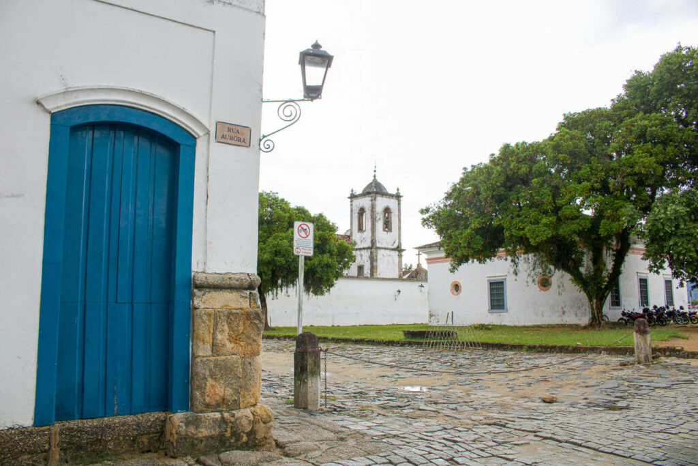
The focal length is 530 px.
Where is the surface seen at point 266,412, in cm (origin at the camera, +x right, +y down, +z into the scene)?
(-67, 145, 431)

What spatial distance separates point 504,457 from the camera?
166 inches

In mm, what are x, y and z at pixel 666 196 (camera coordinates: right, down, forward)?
(9823, -1137, 16469)

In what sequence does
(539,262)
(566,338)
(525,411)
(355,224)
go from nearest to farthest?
(525,411), (566,338), (539,262), (355,224)

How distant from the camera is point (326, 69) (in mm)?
5852

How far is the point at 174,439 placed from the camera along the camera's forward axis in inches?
155

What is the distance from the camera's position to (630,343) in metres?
12.6

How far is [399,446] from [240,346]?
61.4 inches

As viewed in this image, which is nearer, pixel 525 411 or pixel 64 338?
pixel 64 338

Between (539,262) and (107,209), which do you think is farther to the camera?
(539,262)

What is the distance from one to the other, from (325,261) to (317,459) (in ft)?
67.3

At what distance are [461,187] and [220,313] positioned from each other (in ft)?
58.9

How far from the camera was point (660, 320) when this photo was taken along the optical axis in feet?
71.4

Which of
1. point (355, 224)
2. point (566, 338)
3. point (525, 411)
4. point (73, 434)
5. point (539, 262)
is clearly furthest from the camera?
point (355, 224)

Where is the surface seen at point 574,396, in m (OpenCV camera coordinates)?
(3.00, 2.16, 7.07)

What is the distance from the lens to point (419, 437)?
4.80 meters

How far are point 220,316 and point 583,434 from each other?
3.48 m

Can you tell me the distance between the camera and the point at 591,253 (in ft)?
72.3

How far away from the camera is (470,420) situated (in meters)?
5.63

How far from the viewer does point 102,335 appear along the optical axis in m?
3.99

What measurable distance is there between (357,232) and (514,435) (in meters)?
49.5

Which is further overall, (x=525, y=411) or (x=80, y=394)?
(x=525, y=411)

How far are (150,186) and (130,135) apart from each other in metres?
0.44
